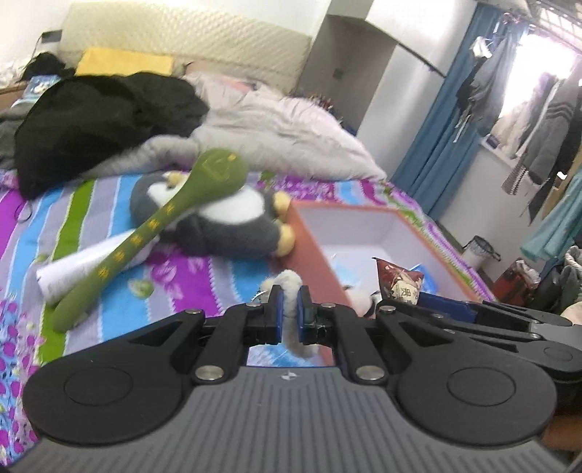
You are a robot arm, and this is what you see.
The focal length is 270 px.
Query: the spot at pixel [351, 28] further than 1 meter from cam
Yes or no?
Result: yes
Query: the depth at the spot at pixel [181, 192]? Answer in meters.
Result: 0.433 meters
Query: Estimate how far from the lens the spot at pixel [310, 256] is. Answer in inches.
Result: 17.6 inches
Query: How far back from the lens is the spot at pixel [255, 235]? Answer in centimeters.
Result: 45.7 centimeters
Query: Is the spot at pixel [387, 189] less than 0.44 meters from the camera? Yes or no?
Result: no
